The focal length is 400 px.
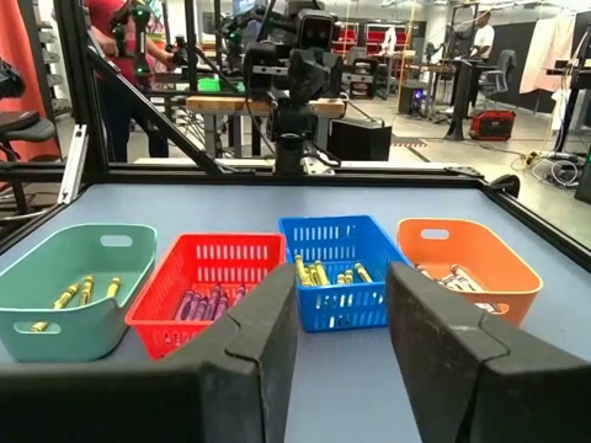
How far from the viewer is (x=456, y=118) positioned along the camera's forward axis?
430.3 centimetres

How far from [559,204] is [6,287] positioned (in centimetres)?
378.5

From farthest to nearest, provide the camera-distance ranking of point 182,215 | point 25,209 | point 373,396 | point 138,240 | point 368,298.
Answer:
point 25,209 > point 182,215 > point 138,240 > point 368,298 > point 373,396

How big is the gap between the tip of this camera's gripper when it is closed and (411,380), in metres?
0.029

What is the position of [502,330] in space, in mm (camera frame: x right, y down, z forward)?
(35, 19, 67)

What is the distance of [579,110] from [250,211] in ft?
14.670

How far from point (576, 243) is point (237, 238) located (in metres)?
0.443

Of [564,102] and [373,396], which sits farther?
[564,102]

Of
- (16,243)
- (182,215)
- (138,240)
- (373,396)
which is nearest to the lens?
(373,396)

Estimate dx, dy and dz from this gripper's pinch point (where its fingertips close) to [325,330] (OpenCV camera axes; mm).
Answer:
(15, 80, 254)

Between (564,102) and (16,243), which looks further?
(564,102)

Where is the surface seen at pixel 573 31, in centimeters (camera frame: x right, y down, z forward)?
(251.1, -171.9, 355.1)

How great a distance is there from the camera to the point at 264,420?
6.5 centimetres

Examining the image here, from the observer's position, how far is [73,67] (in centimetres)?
67.2

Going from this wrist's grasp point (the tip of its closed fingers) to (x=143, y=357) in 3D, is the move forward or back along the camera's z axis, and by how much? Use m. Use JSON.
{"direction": "forward", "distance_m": 0.219}

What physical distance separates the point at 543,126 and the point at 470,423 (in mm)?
5363

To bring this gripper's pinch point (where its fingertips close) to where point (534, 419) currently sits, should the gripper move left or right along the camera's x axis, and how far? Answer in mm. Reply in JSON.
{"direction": "right", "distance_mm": 16}

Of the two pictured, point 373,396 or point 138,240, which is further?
point 138,240

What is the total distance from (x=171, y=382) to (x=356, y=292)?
312 millimetres

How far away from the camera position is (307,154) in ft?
2.591

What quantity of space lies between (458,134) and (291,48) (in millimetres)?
4261

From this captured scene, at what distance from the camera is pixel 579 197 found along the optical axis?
3295 millimetres

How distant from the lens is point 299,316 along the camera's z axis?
0.357 meters

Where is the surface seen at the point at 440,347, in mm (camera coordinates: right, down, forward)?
(26, 23, 72)

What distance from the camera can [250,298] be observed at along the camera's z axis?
0.084 meters

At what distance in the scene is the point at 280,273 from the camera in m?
0.099

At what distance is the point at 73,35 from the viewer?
65.7 centimetres
